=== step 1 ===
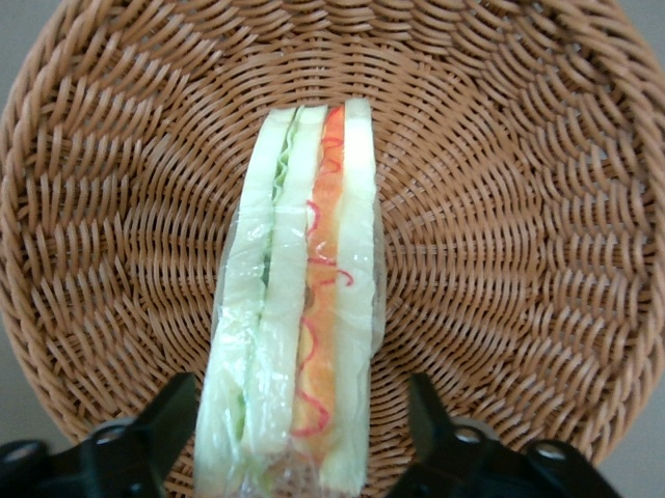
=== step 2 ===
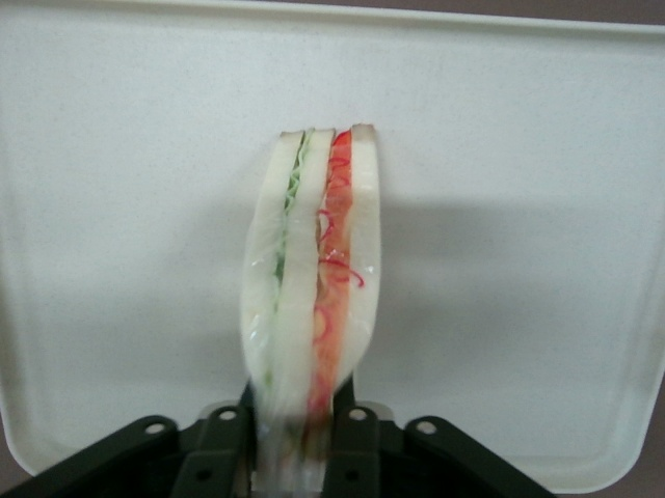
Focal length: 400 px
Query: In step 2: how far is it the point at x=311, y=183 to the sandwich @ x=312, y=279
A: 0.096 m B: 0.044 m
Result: B
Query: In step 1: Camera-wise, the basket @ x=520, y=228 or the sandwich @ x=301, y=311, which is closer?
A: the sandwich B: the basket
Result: A
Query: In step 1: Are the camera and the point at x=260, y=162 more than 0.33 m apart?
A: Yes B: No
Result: B
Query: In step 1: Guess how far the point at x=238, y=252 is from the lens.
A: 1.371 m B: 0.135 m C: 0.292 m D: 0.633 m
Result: B
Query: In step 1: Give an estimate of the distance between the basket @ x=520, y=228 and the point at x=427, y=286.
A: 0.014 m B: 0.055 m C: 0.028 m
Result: B
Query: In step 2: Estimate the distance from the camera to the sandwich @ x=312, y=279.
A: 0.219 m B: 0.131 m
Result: B
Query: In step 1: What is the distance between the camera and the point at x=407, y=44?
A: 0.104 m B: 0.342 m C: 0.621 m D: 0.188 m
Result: D
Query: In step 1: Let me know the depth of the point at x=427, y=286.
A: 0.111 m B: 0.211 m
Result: B
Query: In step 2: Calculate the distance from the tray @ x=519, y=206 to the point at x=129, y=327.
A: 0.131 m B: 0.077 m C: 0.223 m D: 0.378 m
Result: C
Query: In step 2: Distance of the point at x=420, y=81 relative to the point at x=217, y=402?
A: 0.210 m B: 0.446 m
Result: A
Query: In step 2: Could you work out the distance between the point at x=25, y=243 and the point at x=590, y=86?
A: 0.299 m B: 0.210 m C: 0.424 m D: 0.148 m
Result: A
